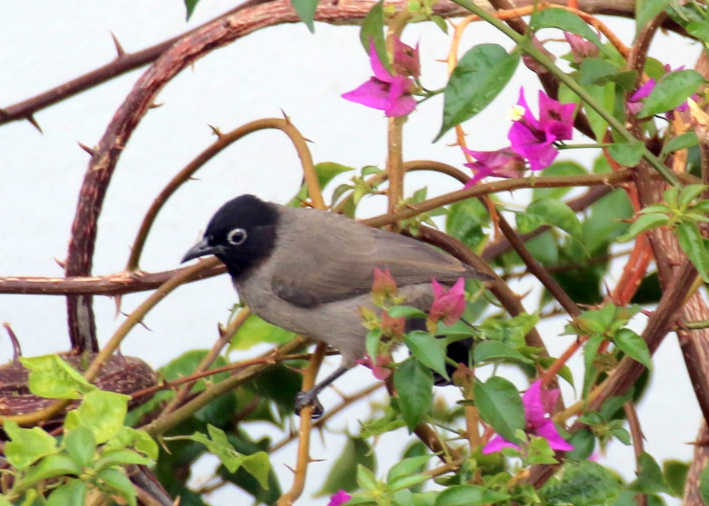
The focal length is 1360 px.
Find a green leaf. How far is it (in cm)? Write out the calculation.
Pixel: (475, 83)
Endpoints: (433, 141), (504, 48)
Span in pixels = sqrt((504 - 433)**2 + (141 - 48)**2) = 117 px
Real span ~ 4.2 cm
Depth = focal length * real span / span in pixels = 1360 * 4.2 / 117 = 48.8 cm
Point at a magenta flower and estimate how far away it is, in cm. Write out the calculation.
Pixel: (535, 420)
Endpoints: (485, 453), (559, 391)
Span in pixels = sqrt((559 - 485)**2 + (453 - 391)**2) = 97 px
Real span ~ 3.8 cm
Depth = focal length * real span / span in pixels = 1360 * 3.8 / 97 = 53.3 cm
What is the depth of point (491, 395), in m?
0.515
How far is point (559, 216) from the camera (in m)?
0.651
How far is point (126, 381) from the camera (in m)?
0.675
